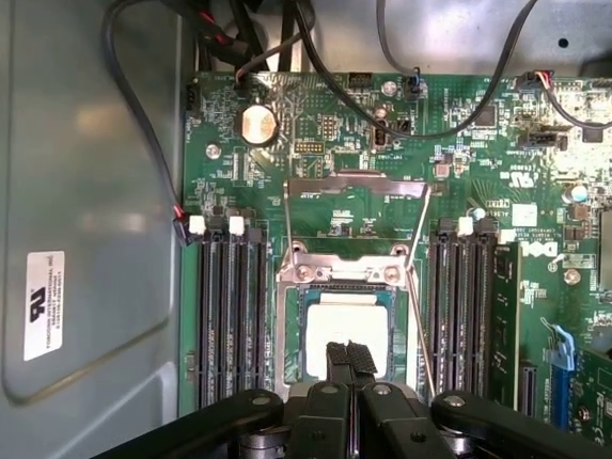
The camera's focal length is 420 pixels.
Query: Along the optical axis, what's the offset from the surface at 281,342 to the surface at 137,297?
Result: around -4.2 cm
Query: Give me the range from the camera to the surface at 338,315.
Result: around 22.0 cm
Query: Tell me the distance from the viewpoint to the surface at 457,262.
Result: around 22.0 cm
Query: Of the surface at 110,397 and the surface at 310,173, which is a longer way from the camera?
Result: the surface at 310,173
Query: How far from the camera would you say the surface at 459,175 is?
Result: around 22.5 cm
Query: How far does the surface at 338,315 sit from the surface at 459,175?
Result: around 10.0 cm
